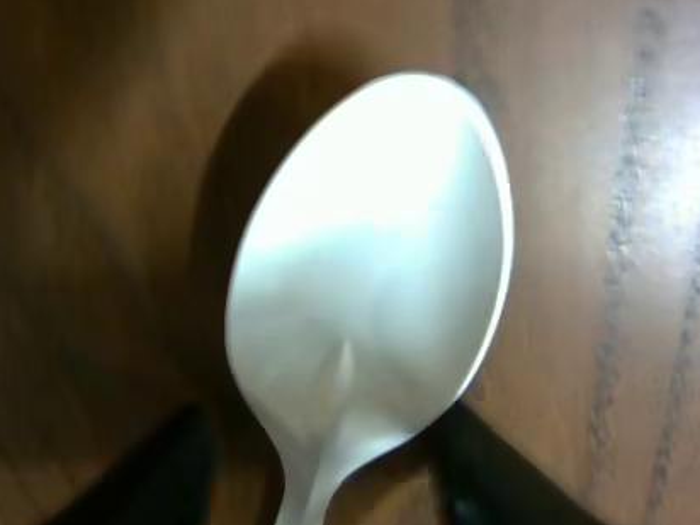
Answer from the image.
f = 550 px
- Where along the depth axis is the point at (x=495, y=177), counting from the camera?
A. 4.4 inches B. 10.2 inches C. 6.7 inches D. 2.9 inches
- D. 2.9 inches
- From this vantage point, how far off is the white spoon at (x=371, y=279)?
A. 3.2 inches B. 5.8 inches
- A. 3.2 inches
- Along the viewing direction, how far away is the point at (x=423, y=469)?
A. 7.7 inches B. 10.9 inches C. 3.9 inches D. 5.5 inches
- C. 3.9 inches
- Let me know the depth of the point at (x=133, y=260).
A. 5.1 inches B. 1.5 inches C. 3.4 inches D. 2.2 inches
- C. 3.4 inches
